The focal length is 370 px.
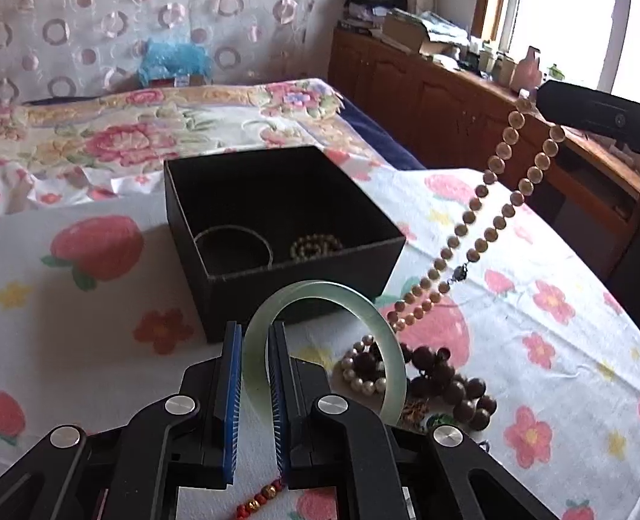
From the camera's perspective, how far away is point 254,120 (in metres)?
1.142

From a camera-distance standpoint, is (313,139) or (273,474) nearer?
(273,474)

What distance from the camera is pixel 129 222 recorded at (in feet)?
0.891

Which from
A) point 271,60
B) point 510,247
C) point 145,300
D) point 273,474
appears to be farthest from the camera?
point 271,60

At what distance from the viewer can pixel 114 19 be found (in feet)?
4.502

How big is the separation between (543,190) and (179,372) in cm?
149.1

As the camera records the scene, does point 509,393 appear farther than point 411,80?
No

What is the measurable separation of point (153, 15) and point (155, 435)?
207.6 centimetres

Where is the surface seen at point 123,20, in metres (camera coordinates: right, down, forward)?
(-0.948, -1.224, 1.406)

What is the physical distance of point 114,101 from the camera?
42.41 inches

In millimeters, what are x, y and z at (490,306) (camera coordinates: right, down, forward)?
(142, 39, 285)

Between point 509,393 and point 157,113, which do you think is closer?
point 509,393

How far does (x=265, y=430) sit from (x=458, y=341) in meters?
0.149

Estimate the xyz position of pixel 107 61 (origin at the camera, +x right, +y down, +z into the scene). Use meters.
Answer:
(-1.070, -1.038, 1.501)

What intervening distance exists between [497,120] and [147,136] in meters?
1.273

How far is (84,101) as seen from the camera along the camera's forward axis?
1040 mm

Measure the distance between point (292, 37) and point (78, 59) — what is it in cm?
120.9

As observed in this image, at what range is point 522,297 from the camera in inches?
11.88

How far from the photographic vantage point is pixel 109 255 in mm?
241

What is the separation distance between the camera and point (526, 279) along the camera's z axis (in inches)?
12.75

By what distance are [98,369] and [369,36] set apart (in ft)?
7.048

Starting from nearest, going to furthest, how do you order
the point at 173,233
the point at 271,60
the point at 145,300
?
the point at 145,300 < the point at 173,233 < the point at 271,60

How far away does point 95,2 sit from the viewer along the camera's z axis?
1251 mm
